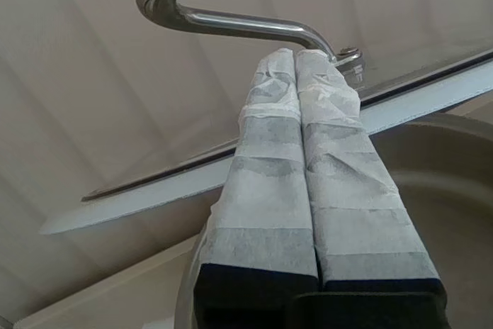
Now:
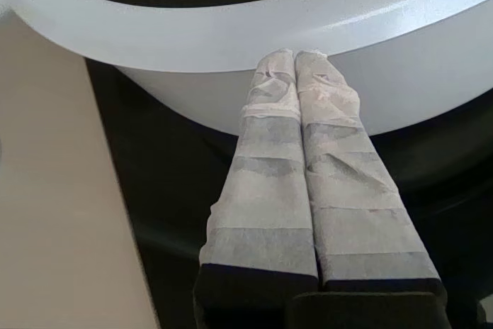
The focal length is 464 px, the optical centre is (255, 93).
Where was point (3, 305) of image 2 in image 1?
out of view
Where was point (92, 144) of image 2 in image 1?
out of view
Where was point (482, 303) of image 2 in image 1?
out of view
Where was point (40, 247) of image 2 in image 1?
out of view
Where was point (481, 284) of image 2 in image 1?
out of view
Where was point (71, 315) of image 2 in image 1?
out of view
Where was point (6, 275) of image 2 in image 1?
out of view
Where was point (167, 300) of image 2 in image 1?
out of view
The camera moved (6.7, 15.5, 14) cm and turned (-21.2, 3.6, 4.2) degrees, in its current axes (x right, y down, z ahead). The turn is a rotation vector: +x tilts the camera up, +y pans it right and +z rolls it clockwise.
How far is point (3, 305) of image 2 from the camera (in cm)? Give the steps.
Match in image 1: out of view, so can't triangulate
Depth ≈ 27.4 cm
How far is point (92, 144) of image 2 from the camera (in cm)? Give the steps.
Match in image 1: out of view, so can't triangulate
Depth ≈ 30.4 cm
